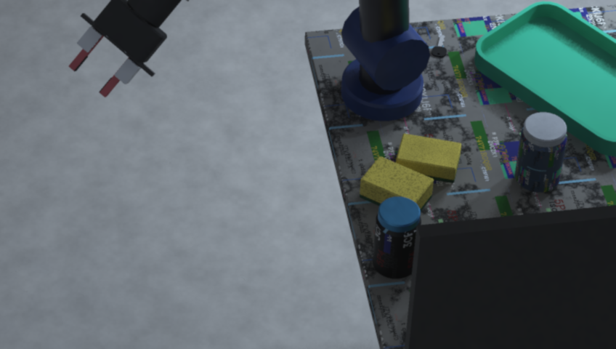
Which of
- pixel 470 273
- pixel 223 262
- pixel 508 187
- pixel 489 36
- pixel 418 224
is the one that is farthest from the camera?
pixel 223 262

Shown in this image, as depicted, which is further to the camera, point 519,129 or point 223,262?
point 223,262

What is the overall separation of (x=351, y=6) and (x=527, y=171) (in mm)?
1447

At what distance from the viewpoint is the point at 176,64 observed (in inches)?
160.27

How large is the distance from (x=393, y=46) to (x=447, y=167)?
0.20 meters

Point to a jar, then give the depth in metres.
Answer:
(395, 237), 2.672 metres

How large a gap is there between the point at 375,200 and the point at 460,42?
0.40 m

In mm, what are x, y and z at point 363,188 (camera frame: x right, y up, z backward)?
(83, -21, -2838)

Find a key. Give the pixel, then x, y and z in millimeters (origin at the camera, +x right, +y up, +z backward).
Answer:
(439, 49), at (216, 205, -3096)

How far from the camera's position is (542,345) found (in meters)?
2.44

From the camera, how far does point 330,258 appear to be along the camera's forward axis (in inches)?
145.10

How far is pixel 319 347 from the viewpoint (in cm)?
352.6

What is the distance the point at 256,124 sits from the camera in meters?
3.94

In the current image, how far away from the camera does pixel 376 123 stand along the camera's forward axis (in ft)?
9.75

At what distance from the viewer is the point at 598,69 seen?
3.07m

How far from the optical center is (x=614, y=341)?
2.46m

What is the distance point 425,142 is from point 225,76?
1.21 meters

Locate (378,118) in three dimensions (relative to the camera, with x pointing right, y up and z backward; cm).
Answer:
(11.1, 8.7, -296.7)

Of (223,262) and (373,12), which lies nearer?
(373,12)
